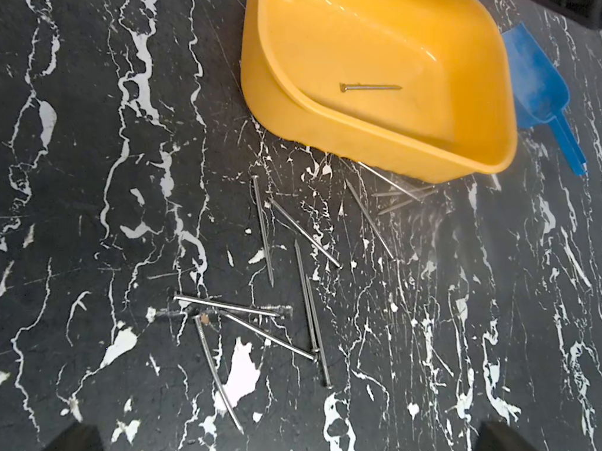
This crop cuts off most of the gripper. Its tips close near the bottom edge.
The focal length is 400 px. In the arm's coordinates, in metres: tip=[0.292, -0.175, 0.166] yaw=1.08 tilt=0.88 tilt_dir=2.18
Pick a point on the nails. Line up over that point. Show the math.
Nails: pixel (228, 306)
Spot straight below the gripper: (161, 386)
Gap right in the picture ≈ 0.037 m
Gap up in the picture ≈ 0.044 m
Picture right, in the arm's axes = (cos(yaw), sin(yaw)) = (cos(1.08), sin(1.08)) = (0.471, 0.882)
Picture up, in the arm's axes = (-sin(yaw), cos(yaw)) = (-0.882, 0.471)
Move = gap right · picture right + gap up · picture up = 0.037 · (0.471, 0.882) + 0.044 · (-0.882, 0.471) = (-0.021, 0.053) m
Target = tip + move = (0.292, -0.175) + (-0.021, 0.053) = (0.271, -0.122) m
Length of the move = √((-0.021)² + 0.053²) = 0.057 m
Lined up before moving (within 0.02 m)? 0.057 ≥ 0.02, so no
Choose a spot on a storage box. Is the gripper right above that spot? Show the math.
Storage box: pixel (258, 77)
Spot straight below the gripper: (161, 386)
Gap right in the picture ≈ 0.035 m
Gap up in the picture ≈ 0.175 m
Picture right, in the arm's axes = (cos(yaw), sin(yaw)) = (cos(1.08), sin(1.08)) = (0.471, 0.882)
Picture up, in the arm's axes = (-sin(yaw), cos(yaw)) = (-0.882, 0.471)
Move = gap right · picture right + gap up · picture up = 0.035 · (0.471, 0.882) + 0.175 · (-0.882, 0.471) = (-0.138, 0.113) m
Target = tip + move = (0.292, -0.175) + (-0.138, 0.113) = (0.154, -0.062) m
Length of the move = √((-0.138)² + 0.113²) = 0.178 m
Lined up (within 0.02 m)? 0.178 ≥ 0.02, so no
